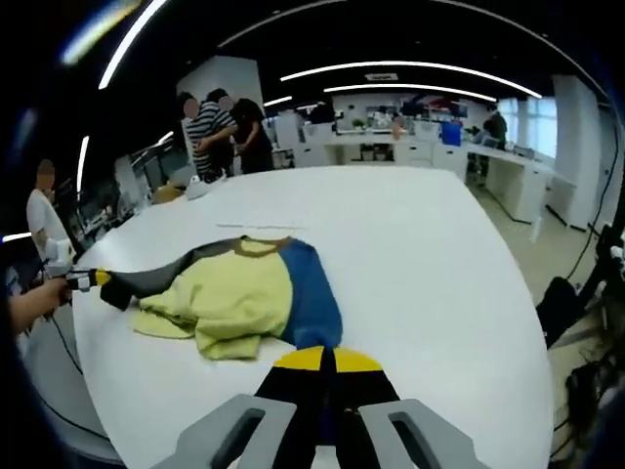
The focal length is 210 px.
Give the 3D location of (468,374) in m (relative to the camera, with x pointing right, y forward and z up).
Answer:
(0.155, 0.150, -0.134)

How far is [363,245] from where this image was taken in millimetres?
359

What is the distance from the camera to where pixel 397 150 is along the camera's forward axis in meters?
1.867

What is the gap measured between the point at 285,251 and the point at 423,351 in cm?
27.1

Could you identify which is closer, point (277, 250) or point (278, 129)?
point (277, 250)

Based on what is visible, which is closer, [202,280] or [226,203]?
[202,280]

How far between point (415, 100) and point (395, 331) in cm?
536.6

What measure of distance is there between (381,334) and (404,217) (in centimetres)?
28.9

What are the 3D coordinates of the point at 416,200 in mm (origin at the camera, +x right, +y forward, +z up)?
(242, 486, 124)

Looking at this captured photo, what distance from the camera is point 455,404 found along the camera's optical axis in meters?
0.129

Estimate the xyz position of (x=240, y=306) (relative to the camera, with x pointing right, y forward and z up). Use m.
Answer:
(-0.105, 0.245, -0.074)

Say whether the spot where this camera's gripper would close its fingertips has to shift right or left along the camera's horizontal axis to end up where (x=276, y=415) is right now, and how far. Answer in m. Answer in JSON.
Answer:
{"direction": "left", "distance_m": 0.026}

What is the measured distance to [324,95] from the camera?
13.461 feet

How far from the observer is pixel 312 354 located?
0.098 meters

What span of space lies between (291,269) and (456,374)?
0.273m

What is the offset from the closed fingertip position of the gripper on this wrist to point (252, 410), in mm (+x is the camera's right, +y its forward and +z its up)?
(-35, -77, 2)

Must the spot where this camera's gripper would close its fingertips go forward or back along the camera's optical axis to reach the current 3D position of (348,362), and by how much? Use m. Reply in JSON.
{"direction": "back", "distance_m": 0.038}

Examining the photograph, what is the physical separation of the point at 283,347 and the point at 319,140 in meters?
2.401

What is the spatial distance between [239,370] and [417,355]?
0.199 metres

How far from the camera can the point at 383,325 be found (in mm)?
227

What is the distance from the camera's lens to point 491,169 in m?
1.990

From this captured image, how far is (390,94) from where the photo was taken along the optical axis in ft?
12.407

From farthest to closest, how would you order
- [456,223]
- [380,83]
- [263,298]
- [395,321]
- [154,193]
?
1. [380,83]
2. [154,193]
3. [456,223]
4. [263,298]
5. [395,321]

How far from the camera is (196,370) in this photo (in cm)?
19.0

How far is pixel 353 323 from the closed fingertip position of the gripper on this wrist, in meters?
0.116

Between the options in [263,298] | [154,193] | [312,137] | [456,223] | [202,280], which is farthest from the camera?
[312,137]

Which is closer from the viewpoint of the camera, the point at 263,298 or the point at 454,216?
the point at 263,298
